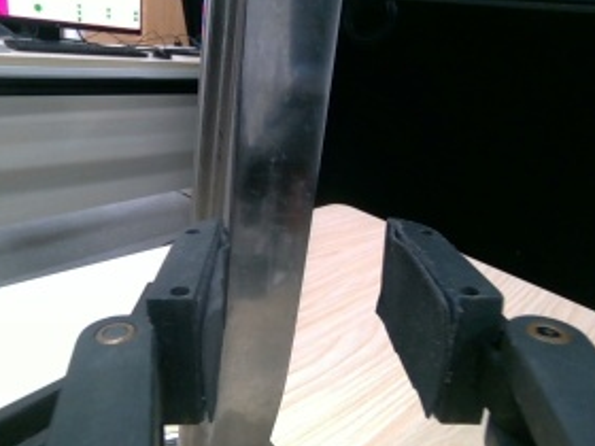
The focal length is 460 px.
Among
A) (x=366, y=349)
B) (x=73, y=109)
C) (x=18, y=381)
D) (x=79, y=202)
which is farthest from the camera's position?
(x=79, y=202)

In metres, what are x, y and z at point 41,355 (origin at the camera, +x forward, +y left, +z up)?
(0.317, 0.186, -0.096)

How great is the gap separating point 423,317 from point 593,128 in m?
1.150

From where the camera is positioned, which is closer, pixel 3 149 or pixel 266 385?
pixel 266 385

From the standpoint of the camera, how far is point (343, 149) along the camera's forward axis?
1506 millimetres

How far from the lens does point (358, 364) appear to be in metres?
0.373

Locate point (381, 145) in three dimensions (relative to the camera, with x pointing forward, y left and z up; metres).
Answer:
(1.406, -0.248, 0.232)

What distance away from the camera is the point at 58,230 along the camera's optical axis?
1668mm

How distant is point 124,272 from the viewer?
0.438 meters

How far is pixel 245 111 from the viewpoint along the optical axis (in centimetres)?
9.9

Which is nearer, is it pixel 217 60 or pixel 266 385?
pixel 217 60

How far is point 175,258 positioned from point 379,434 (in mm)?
276

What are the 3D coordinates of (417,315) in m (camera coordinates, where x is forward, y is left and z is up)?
(0.089, -0.022, -0.017)

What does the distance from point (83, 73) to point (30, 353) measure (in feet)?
2.994

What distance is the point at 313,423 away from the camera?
1.011 ft

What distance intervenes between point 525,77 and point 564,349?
47.26 inches

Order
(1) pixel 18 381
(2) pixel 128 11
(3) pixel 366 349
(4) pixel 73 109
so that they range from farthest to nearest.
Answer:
(2) pixel 128 11 > (4) pixel 73 109 > (3) pixel 366 349 > (1) pixel 18 381

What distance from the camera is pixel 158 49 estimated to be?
1.702 metres

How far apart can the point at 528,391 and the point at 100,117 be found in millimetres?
1504

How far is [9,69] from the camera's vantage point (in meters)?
0.946

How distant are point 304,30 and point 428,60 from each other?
4.182ft

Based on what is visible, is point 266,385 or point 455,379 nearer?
point 455,379

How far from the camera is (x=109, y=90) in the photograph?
109.8 cm
